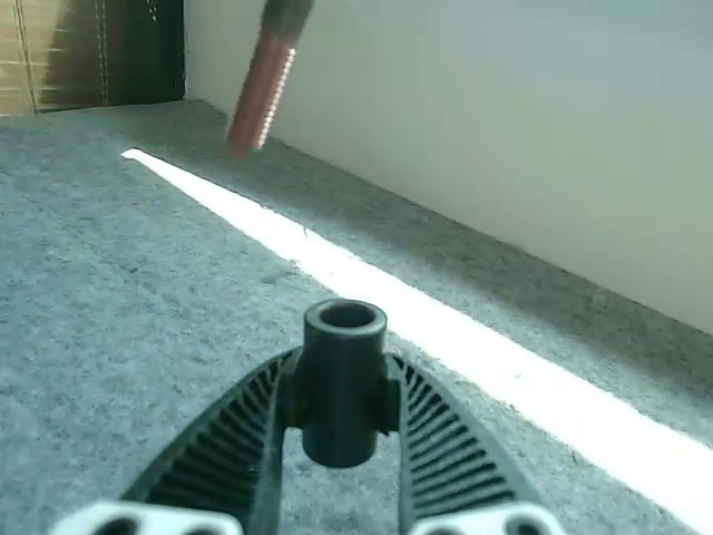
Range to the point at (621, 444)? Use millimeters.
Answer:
292 mm
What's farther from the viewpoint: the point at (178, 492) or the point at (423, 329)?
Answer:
The point at (423, 329)
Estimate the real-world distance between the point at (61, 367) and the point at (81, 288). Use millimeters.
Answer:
74 mm
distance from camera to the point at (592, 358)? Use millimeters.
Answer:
358 mm
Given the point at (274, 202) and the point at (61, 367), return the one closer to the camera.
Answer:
The point at (61, 367)
